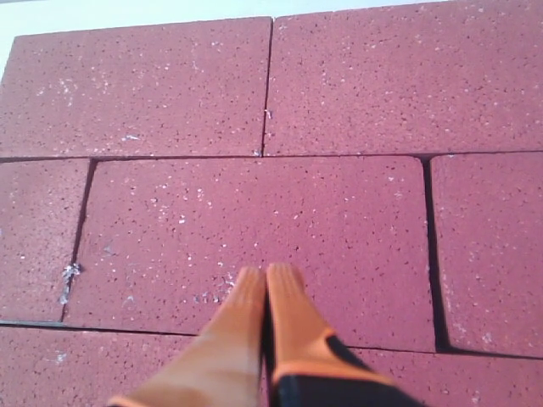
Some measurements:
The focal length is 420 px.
Is pixel 493,253 located more distant from the camera compared to pixel 167,81? (Y/N)

N

Quick one: depth of pixel 191,33? Measure in centimeters. Tell me briefly.

Roughly 34.0 cm from the viewpoint.

Give the depth of pixel 218,145 relative to the camera. Measure in centimeters. Tell me briefly.

Approximately 30.3 cm.

Report the depth value at pixel 107,242. Measure in centimeters. Tell me briefly.

Depth: 29.8 cm.

